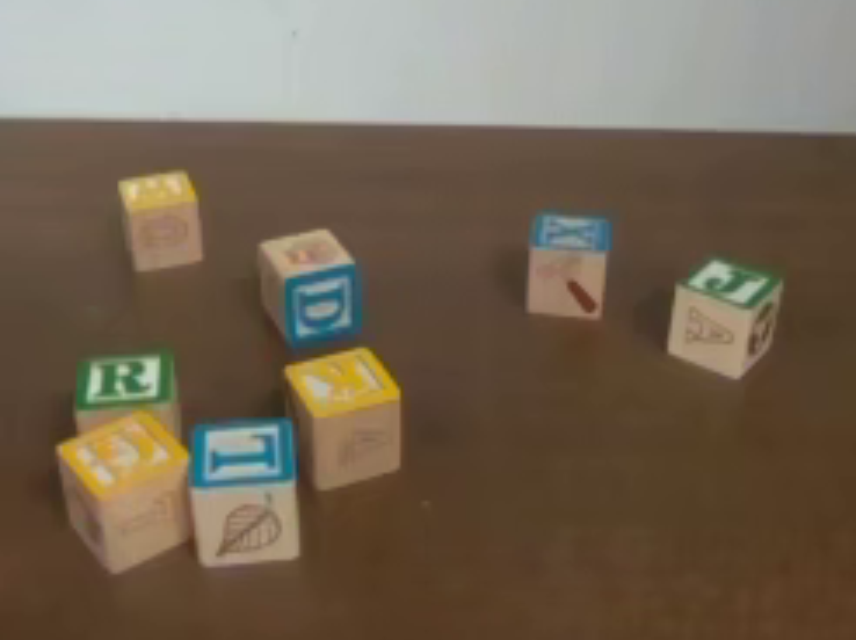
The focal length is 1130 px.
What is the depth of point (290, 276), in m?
0.438
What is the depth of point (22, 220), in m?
0.539
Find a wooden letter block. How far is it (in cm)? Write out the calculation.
Position in the image: (346, 391)
Endpoints: (335, 357), (367, 478)
Span in the image = √((367 − 335)² + (478 − 357)²) = 125 px
Real span ≈ 4.1 cm
Depth = focal length × real span ÷ span in the image = 1130 × 4.1 ÷ 125 = 37.1 cm
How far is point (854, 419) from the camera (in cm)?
40.5
